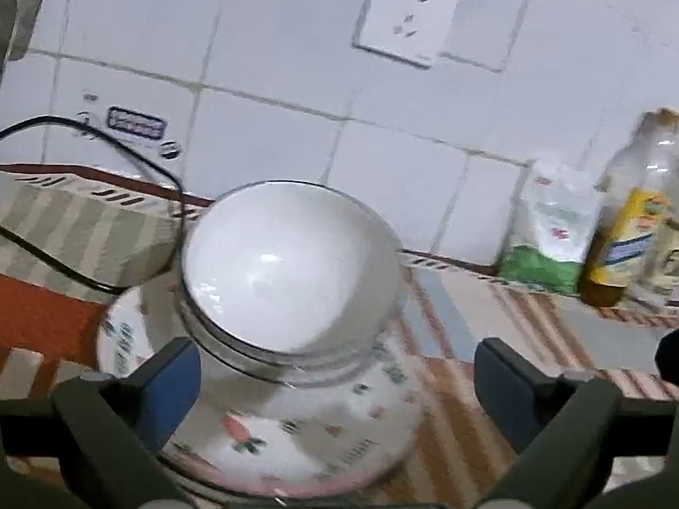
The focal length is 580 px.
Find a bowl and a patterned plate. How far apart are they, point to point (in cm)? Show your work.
Bowl: pixel (292, 270), depth ≈ 33.1 cm
Patterned plate: pixel (257, 438), depth ≈ 30.6 cm
Difference in the image plane ≈ 9.6 cm
Depth difference = 33.1 - 30.6 = 2.5 cm
Distance = sqrt(difference in the image plane^2 + depth difference^2) = sqrt(9.6^2 + 2.5^2) = 9.9 cm
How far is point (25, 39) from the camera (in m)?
0.511
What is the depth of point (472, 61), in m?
0.589
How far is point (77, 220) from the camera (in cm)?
49.1
